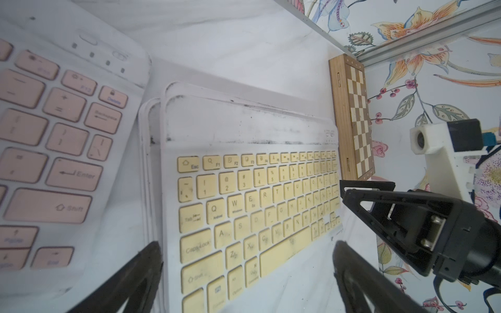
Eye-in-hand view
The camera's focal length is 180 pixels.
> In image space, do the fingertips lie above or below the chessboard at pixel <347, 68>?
below
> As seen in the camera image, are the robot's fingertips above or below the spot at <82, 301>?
above
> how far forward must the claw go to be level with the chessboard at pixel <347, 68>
30.4 centimeters
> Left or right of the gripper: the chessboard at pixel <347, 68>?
right
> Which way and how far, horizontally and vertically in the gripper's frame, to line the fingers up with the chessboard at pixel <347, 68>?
right by 18.9 centimeters / up by 7.1 centimeters
